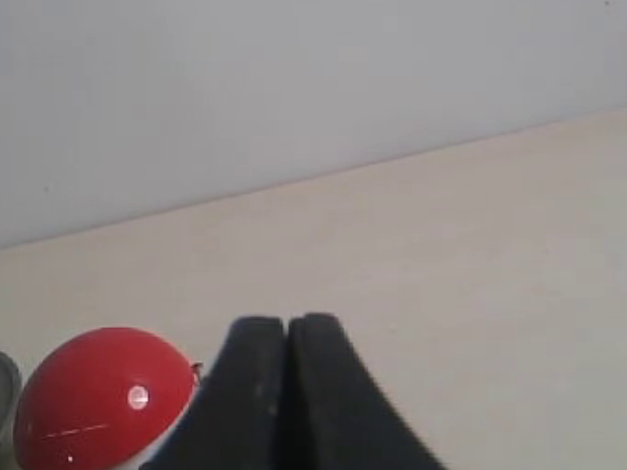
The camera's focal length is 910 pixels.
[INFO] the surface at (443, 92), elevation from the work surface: 4.5 cm.
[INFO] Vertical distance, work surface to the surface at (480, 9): 10.0 cm.
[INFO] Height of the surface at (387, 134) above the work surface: 2.2 cm.
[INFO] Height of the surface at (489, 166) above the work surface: 0.0 cm.
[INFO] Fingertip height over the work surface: 22.4 cm.
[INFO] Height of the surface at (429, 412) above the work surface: 0.0 cm.
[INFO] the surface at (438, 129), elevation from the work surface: 1.6 cm.
